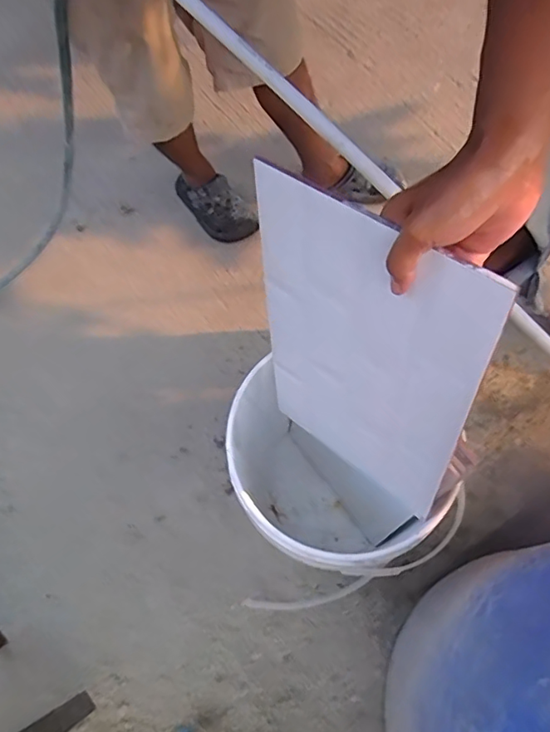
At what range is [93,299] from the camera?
1.250 meters

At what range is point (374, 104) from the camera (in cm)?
147.7

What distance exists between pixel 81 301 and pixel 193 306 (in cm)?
25.9

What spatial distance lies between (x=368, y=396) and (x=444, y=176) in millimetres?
264

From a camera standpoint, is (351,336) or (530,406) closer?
(351,336)

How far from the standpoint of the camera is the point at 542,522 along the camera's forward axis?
1.116 metres

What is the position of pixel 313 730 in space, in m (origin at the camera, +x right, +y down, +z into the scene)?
(0.061, 0.574, 0.863)

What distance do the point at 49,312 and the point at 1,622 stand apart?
0.632 m

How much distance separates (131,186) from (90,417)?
597 mm

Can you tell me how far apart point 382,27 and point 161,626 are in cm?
165.7

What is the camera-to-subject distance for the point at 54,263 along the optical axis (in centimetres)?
128.2

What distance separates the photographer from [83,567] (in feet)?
3.319

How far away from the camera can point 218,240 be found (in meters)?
1.288

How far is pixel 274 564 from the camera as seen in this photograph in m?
1.002

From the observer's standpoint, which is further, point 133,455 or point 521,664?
point 133,455

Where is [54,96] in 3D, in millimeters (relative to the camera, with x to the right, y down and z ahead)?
(-611, -746, 1521)

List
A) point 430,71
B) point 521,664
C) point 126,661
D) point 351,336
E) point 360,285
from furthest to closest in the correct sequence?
point 430,71 > point 126,661 > point 351,336 > point 360,285 > point 521,664

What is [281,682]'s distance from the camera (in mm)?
903

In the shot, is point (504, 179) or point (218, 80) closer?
point (504, 179)

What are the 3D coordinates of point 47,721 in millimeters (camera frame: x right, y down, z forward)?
(-287, 450, 694)

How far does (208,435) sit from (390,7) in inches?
55.11

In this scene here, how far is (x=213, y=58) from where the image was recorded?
100.5 centimetres

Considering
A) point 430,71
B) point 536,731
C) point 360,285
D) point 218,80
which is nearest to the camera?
point 536,731
